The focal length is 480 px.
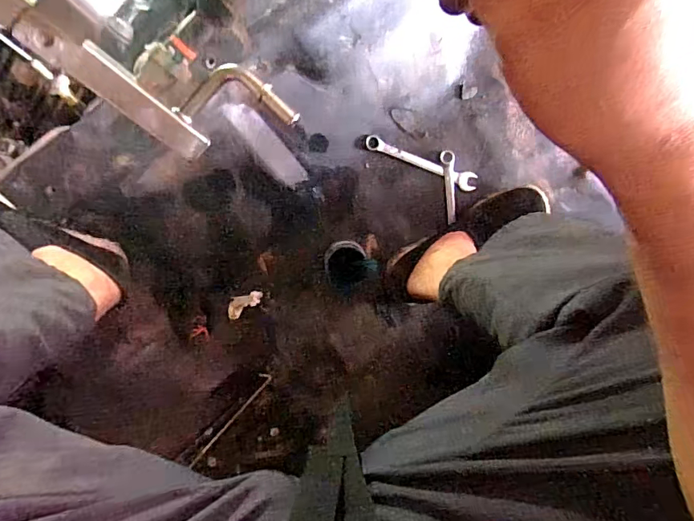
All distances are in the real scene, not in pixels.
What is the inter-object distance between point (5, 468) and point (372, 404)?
48.9 centimetres

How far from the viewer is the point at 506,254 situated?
48.5cm

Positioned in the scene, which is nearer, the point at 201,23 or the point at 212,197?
the point at 201,23

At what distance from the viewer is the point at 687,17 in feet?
4.358

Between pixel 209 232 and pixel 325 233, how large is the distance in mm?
160

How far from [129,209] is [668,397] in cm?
58.0

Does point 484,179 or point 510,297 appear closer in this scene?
point 510,297

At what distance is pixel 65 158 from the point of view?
1.827 feet

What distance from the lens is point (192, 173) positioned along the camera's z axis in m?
0.613

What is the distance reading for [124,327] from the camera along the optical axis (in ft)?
2.263

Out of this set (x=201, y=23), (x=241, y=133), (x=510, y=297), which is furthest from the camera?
(x=241, y=133)

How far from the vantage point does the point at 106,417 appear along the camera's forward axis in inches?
27.83

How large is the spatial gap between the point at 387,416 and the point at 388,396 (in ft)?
0.095

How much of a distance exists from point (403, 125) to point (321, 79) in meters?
0.143

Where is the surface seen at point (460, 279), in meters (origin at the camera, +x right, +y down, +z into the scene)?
(0.125, 0.021, 0.517)

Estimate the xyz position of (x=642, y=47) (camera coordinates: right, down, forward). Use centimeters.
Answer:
(9.1, -6.6, 14.2)

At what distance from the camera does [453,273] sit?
540 millimetres

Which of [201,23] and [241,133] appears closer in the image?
[201,23]

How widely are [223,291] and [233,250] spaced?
0.208ft

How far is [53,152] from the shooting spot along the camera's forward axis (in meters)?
0.556

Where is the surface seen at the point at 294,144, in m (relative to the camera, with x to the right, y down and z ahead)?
(-0.070, -0.160, 0.657)

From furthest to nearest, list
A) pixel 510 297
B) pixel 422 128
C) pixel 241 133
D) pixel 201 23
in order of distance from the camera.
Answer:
pixel 422 128
pixel 241 133
pixel 201 23
pixel 510 297

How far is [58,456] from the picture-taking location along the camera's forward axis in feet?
1.090
